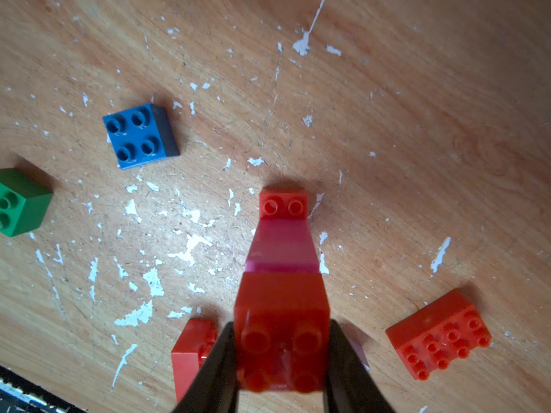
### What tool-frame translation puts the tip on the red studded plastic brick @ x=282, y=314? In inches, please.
0 inches left, then 1 inch up, then 1 inch back.

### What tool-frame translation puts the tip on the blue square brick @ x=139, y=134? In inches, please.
4 inches left, then 2 inches up, then 3 inches forward.

